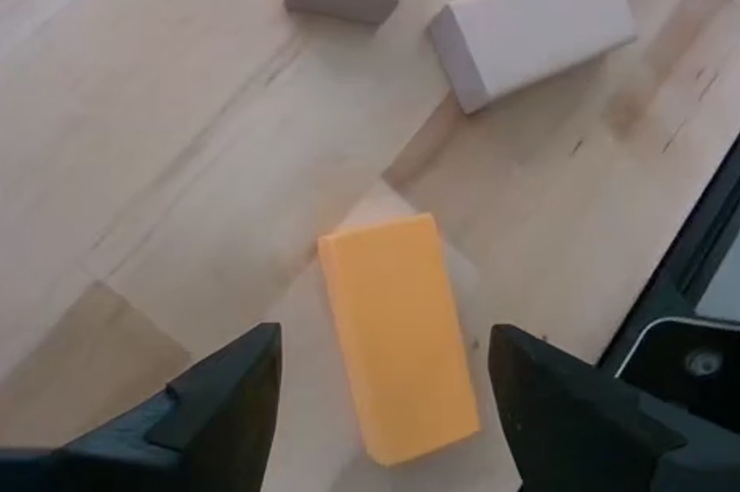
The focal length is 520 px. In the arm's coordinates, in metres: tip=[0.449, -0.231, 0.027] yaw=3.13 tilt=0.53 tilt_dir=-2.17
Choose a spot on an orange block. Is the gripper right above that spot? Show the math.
Orange block: at (401, 339)
Spot straight below the gripper: (359, 343)
Gap right in the image ≈ 0.012 m
Gap up in the image ≈ 0.001 m
Image right, in the arm's axes = (cos(yaw), sin(yaw)) = (cos(3.13), sin(3.13)) = (-1.000, 0.012)
Image up, in the arm's axes = (-sin(yaw), cos(yaw)) = (-0.012, -1.000)
Move = gap right × image right + gap up × image up = 0.012 × (-1.000, 0.012) + 0.001 × (-0.012, -1.000) = (-0.012, -0.001) m
Target = tip + move = (0.449, -0.231) + (-0.012, -0.001) = (0.437, -0.232) m
Length of the move = √((-0.012)² + (-0.001)²) = 0.012 m
Lined up (within 0.02 m)? 0.012 < 0.02, so yes
